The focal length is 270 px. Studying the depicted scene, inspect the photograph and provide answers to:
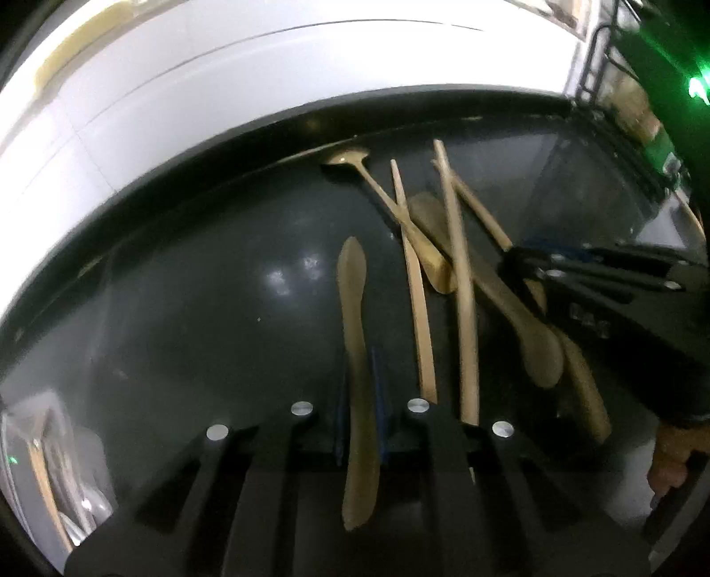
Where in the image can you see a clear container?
(48, 465)

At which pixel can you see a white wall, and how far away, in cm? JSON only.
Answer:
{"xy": [222, 98], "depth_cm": 15.4}

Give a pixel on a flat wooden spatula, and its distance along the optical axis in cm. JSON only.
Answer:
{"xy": [353, 301], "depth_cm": 14.5}

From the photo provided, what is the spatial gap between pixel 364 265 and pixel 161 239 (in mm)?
164

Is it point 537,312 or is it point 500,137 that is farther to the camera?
point 500,137

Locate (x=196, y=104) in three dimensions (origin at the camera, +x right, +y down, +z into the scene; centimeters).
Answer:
(-12.2, -14.1, 14.6)

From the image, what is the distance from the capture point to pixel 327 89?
0.621 ft

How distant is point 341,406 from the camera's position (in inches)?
3.23

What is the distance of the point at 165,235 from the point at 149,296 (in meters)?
0.056

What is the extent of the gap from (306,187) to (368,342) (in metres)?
0.125

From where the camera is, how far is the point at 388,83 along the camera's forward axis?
0.668 feet

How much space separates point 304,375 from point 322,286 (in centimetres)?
5.1

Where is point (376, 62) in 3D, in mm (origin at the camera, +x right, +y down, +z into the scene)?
(19, -201, 180)

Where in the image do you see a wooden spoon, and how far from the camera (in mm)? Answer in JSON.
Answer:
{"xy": [528, 328], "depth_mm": 124}

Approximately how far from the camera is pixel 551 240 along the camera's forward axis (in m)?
0.165

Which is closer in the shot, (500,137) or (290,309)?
(290,309)

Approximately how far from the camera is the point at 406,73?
199 millimetres

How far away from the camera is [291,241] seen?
0.167 meters

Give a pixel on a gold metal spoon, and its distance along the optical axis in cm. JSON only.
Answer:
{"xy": [350, 158], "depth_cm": 19.5}

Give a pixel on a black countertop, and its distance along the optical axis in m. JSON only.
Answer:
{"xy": [187, 311], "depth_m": 0.145}

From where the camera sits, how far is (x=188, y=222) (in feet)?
0.597

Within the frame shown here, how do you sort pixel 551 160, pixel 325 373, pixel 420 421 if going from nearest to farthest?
pixel 420 421
pixel 325 373
pixel 551 160

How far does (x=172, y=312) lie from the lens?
14.5cm
